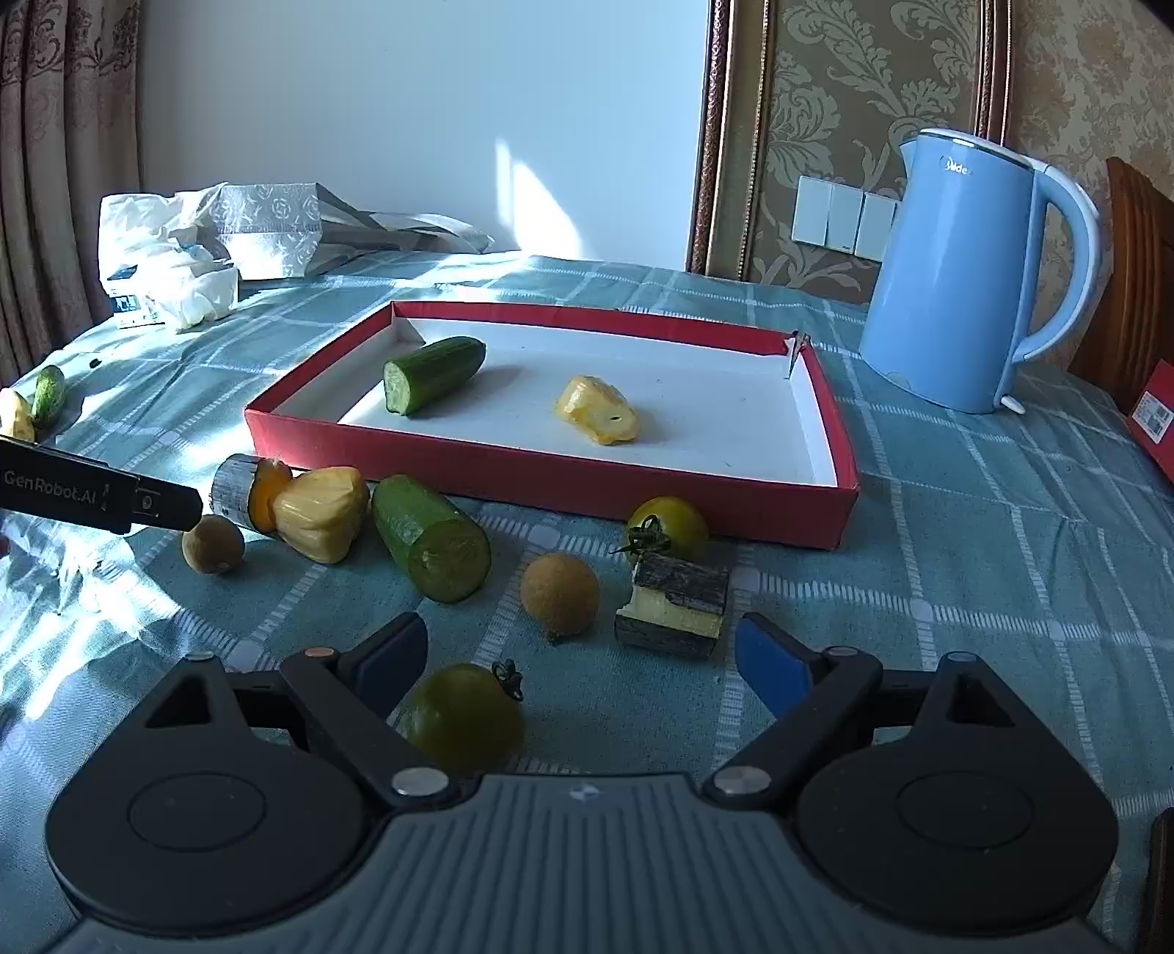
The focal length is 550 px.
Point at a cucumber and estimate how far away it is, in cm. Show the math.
Location: (442, 551)
Endpoints: (398, 565), (456, 507)
Apparent span = √((456 - 398)² + (565 - 507)²) = 82 px
Actual span ≈ 3.2 cm
Distance = focal length · actual span / apparent span = 550 · 3.2 / 82 = 21.5 cm
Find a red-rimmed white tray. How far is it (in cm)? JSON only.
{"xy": [739, 439], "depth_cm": 31.3}
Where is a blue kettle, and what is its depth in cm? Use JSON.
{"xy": [952, 306], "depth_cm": 35.7}
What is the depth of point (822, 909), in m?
0.036
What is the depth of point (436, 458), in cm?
24.5
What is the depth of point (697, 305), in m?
0.524
